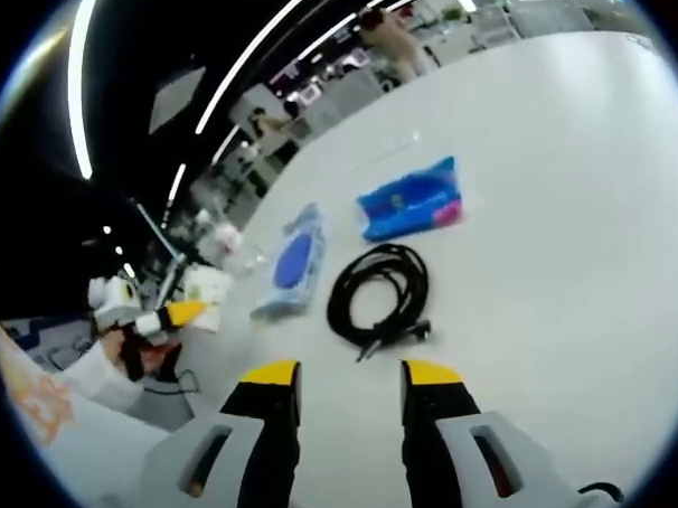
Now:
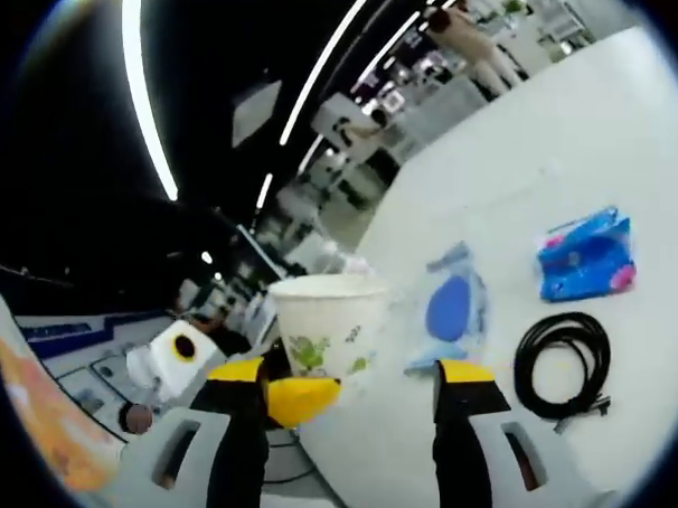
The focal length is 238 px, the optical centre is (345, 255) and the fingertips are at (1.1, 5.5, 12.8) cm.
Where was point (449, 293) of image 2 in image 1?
[295, 249]
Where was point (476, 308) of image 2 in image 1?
[311, 257]
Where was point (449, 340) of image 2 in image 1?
[288, 287]
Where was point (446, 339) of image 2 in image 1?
[286, 287]
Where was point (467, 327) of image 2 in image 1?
[303, 274]
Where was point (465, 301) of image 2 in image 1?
[306, 253]
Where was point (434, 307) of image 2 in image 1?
[282, 262]
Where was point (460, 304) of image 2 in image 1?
[301, 257]
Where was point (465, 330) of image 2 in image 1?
[301, 277]
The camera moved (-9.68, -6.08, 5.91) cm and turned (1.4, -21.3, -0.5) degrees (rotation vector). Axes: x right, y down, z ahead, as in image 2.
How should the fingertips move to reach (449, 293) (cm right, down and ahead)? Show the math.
Same point in image 1: (295, 249)
Lens distortion: too large to triangulate
Depth by eye ≈ 33.9 cm
Right of the camera ≈ 16.0 cm
Down from the camera ≈ 5.9 cm
From the fingertips = (right, down, depth) - fingertips = (16.0, 5.9, 33.9) - (1.1, 5.5, 12.8) = (14.9, 0.4, 21.1) cm
Is that point where the fingertips would close? no
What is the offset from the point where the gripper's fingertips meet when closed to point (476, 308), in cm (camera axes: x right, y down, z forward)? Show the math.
Same point in image 1: (311, 257)
Lens distortion: too large to triangulate
Depth by eye ≈ 28.2 cm
Right of the camera ≈ 17.7 cm
Down from the camera ≈ 7.2 cm
From the fingertips = (right, down, depth) - fingertips = (17.7, 7.2, 28.2) - (1.1, 5.5, 12.8) = (16.6, 1.7, 15.4) cm
Is that point where the fingertips would close? no
